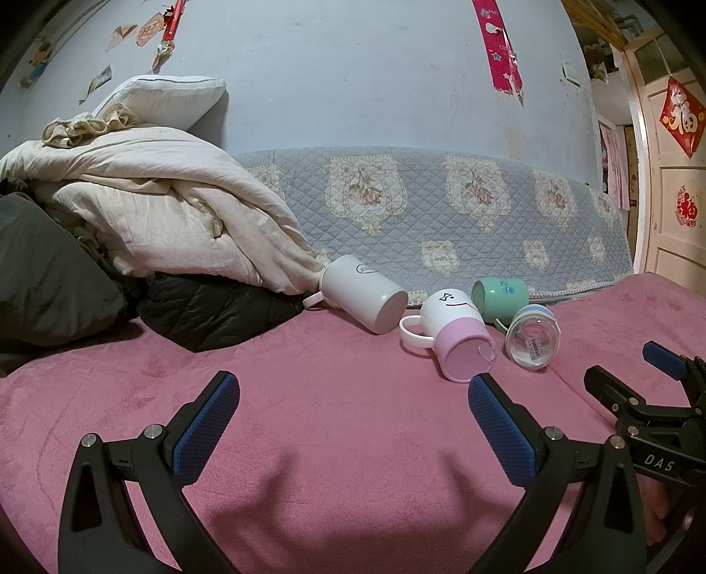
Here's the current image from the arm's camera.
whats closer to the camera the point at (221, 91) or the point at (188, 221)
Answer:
The point at (188, 221)
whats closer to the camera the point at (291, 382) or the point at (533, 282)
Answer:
The point at (291, 382)
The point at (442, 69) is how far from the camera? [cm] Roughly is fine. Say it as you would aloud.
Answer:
Fifty-seven centimetres
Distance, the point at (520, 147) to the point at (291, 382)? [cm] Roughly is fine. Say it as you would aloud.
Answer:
Ninety centimetres
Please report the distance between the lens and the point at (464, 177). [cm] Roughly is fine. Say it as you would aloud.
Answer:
Fifty-nine centimetres
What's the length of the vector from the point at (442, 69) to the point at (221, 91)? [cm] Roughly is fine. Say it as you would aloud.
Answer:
Sixty-six centimetres
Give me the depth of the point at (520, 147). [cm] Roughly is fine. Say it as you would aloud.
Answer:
Sixty-five centimetres
